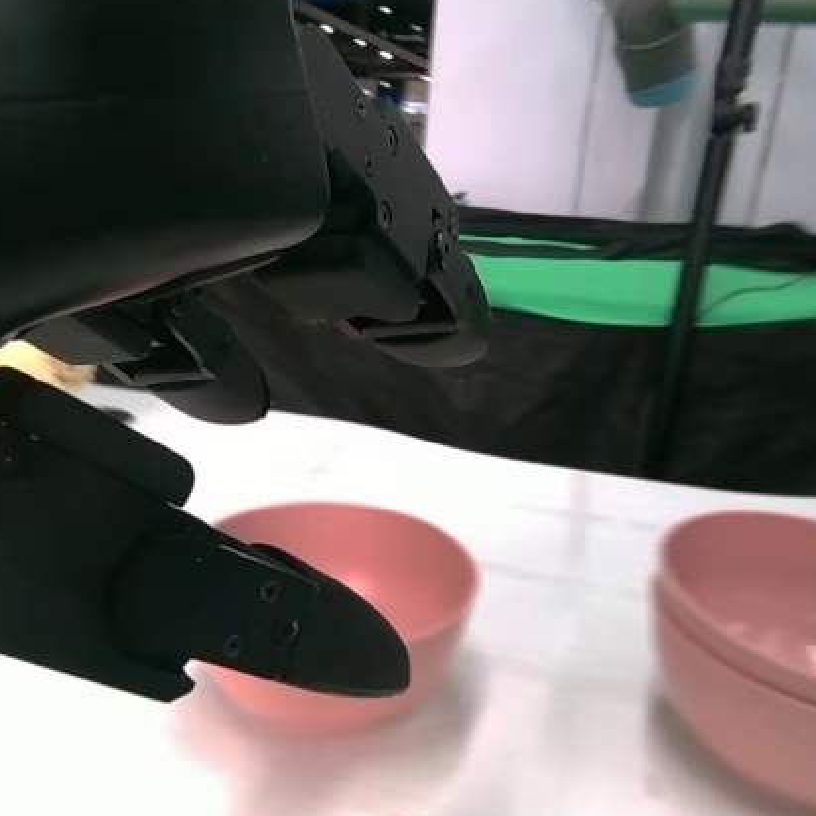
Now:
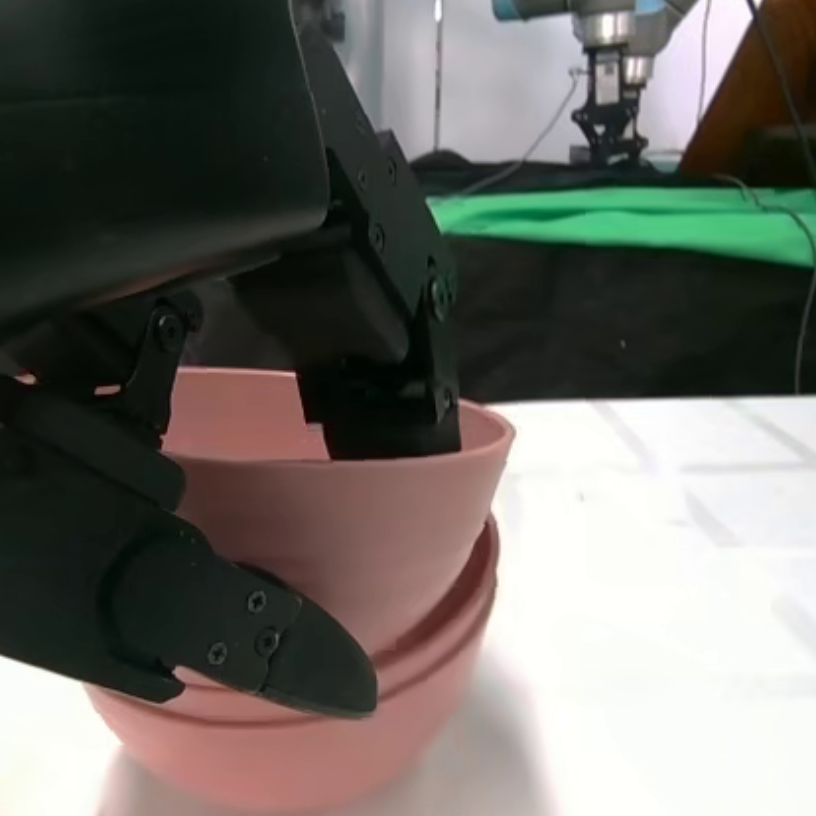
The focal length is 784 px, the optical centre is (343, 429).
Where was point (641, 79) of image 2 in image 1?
out of view
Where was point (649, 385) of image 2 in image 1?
out of view
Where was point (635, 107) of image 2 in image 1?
out of view
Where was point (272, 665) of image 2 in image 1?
on the gripper
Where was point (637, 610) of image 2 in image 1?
out of view
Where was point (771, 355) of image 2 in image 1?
out of view
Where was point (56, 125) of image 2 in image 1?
on the gripper
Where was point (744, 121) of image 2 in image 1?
out of view
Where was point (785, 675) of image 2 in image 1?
out of view
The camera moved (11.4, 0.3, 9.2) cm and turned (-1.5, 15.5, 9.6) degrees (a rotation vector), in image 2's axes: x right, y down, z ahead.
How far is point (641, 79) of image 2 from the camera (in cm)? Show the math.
Match in image 1: out of view, so can't triangulate
Depth ≈ 111.1 cm
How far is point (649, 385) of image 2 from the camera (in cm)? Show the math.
Match in image 1: out of view, so can't triangulate
Depth ≈ 73.2 cm
